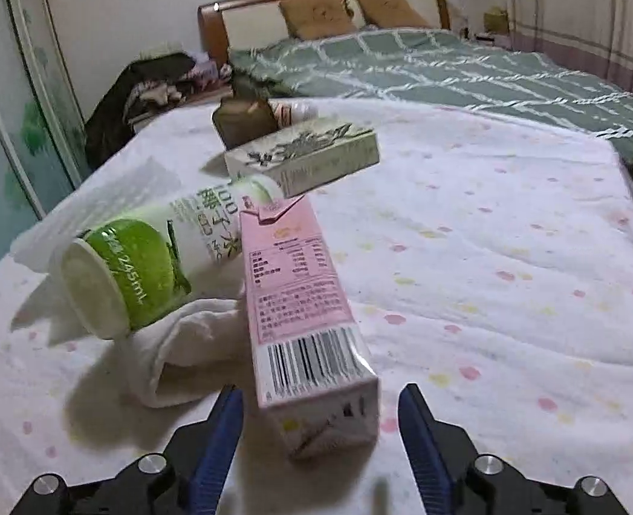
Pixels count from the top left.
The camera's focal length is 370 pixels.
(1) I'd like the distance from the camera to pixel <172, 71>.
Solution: Its depth is about 177.5 cm.
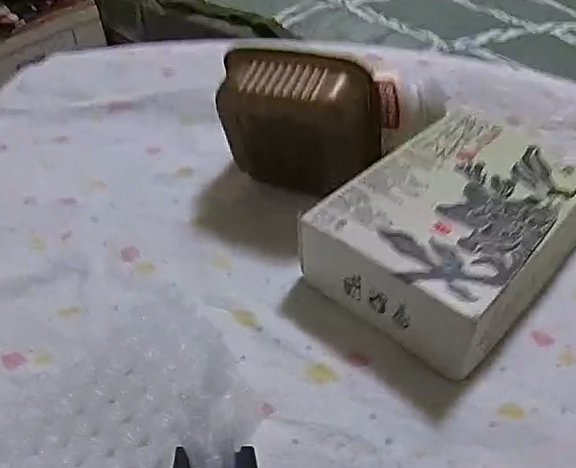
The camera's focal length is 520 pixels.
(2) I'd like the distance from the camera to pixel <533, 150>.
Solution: Its depth is about 21.2 cm.
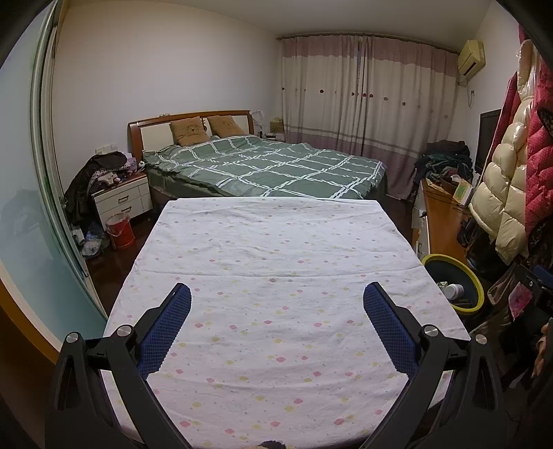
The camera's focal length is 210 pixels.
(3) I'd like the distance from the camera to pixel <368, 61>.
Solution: Its depth is about 221.1 cm.
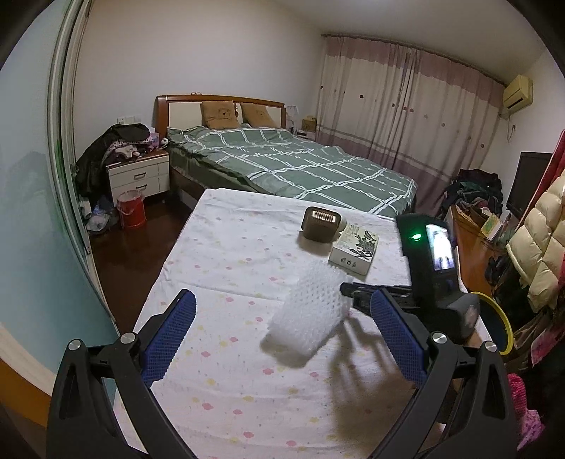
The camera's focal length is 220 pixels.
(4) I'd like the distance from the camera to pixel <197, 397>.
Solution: Its depth is about 15.9 cm.
